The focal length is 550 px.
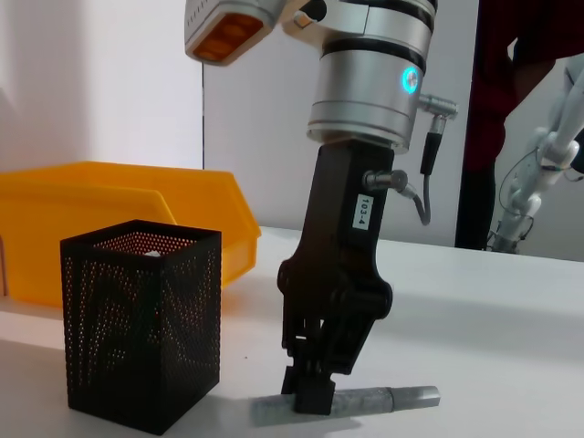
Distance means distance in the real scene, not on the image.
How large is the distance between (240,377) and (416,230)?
502 mm

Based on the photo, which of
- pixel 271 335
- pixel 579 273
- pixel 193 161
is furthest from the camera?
pixel 193 161

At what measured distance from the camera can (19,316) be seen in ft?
1.643

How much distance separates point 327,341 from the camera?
32.1 centimetres

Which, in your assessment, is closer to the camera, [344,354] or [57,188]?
[344,354]

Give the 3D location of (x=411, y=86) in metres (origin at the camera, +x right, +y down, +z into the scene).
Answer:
(0.070, -0.075, 0.311)

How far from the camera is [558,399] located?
38.6 centimetres

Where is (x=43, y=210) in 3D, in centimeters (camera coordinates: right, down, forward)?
(-21.3, -1.0, 49.3)

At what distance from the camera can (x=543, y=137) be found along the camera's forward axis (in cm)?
190.9

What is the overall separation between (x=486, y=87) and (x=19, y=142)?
2.813 feet

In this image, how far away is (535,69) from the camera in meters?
1.077

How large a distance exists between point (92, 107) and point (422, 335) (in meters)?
0.442

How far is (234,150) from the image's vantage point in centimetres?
89.1

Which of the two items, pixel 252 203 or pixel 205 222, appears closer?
pixel 205 222

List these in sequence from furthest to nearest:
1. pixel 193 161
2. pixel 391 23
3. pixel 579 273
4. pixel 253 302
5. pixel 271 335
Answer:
pixel 193 161 → pixel 579 273 → pixel 253 302 → pixel 271 335 → pixel 391 23

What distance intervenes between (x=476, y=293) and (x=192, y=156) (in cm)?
48.5

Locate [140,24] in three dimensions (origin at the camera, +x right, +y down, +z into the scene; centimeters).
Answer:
(-18.6, -25.2, 71.5)

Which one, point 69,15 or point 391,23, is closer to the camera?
point 391,23

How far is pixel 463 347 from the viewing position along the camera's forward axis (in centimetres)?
46.1

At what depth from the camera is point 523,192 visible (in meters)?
1.860

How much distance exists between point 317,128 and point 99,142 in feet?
1.387

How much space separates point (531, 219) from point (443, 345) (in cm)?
158.2

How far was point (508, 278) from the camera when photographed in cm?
64.2
